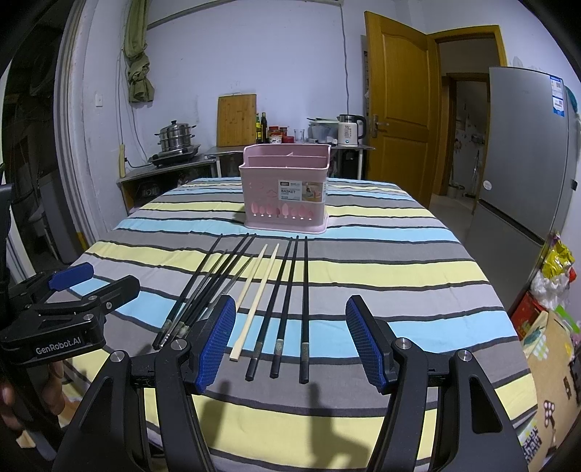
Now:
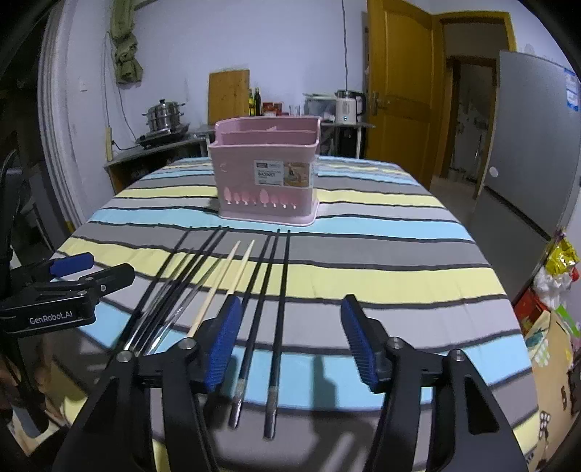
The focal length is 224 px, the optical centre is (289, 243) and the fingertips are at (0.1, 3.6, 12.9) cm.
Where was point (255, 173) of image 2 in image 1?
[279, 190]
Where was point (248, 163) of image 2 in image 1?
[272, 182]
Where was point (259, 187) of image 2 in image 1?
[281, 202]
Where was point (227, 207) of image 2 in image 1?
[252, 219]
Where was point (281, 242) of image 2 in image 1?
[301, 245]
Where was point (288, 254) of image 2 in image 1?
[307, 253]
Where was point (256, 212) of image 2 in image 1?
[277, 222]
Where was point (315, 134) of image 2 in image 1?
[326, 158]
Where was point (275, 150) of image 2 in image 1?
[295, 171]
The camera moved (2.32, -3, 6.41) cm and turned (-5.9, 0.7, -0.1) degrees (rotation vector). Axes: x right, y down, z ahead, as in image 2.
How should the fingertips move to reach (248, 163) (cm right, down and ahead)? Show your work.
Same point in image 1: (272, 182)
Lens distortion: too large to triangulate
Depth ≈ 26.9 cm
Right of the camera ≈ -5.2 cm
Down from the camera ≈ -10.1 cm
Offset = (right, down, depth) - fingertips = (-5.2, -10.1, 26.9) - (0.1, 3.6, 12.9) = (-5.3, -13.7, 14.0) cm
Would the fingertips close on that exact spot? no
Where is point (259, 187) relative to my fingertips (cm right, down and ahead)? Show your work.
Same point in image 1: (281, 202)
Lens distortion: too large to triangulate
Depth ≈ 28.6 cm
Right of the camera ≈ -3.9 cm
Down from the camera ≈ -7.3 cm
Offset = (right, down, depth) - fingertips = (-3.9, -7.3, 28.6) - (0.1, 3.6, 12.9) = (-4.0, -10.9, 15.7) cm
Would the fingertips close on that exact spot? no
